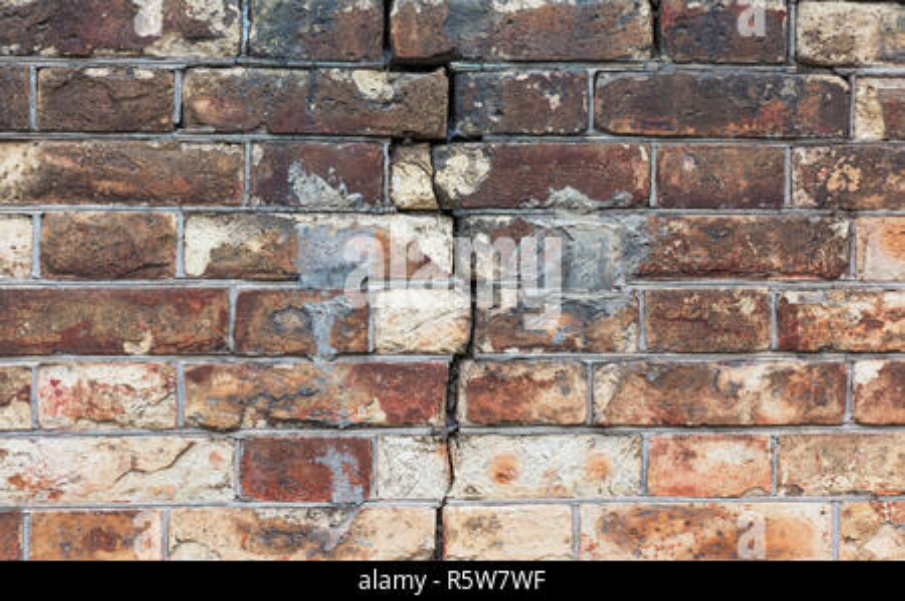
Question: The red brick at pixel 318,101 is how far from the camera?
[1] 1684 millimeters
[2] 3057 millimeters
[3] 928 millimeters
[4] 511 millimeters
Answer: [3] 928 millimeters

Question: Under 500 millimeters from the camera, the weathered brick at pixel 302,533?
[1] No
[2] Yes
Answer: [1] No

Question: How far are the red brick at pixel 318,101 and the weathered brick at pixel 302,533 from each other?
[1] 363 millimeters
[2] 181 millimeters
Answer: [1] 363 millimeters

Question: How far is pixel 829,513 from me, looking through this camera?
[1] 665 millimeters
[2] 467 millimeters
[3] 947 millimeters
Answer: [3] 947 millimeters

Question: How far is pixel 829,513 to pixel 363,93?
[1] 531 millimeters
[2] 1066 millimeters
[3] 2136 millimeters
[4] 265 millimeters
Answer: [1] 531 millimeters

